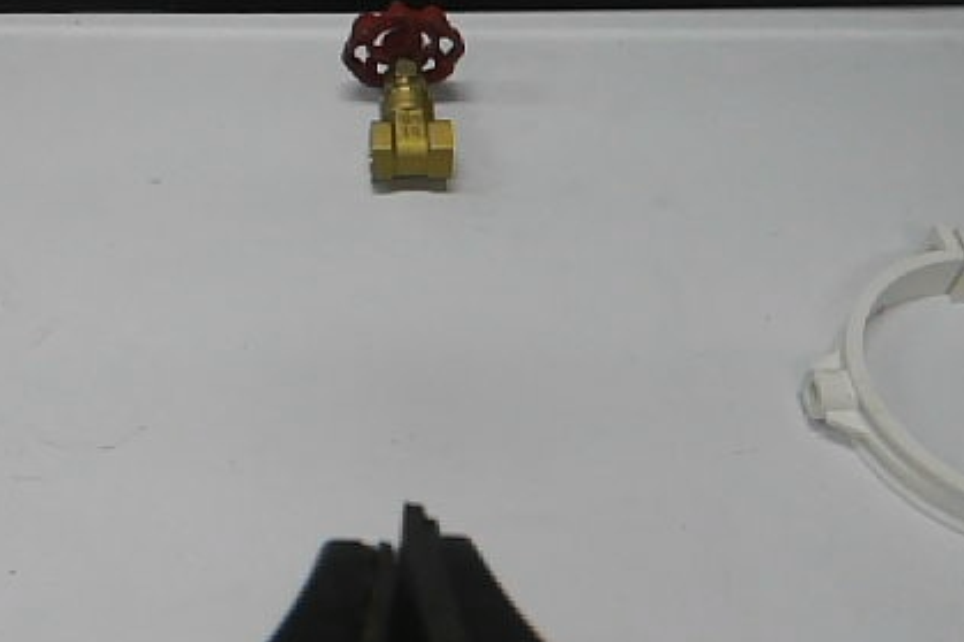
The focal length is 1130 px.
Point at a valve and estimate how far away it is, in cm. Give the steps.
Pixel: (403, 49)
Opposite edges: (403, 5), (403, 178)
Span in pixels = 178 - 5 = 173 px
True span: about 7.3 cm
Distance from the camera = focal length * true span / span in pixels = 1130 * 7.3 / 173 = 47.7 cm
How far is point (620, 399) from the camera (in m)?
0.403
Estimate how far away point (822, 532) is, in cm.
37.0
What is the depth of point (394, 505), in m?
0.374
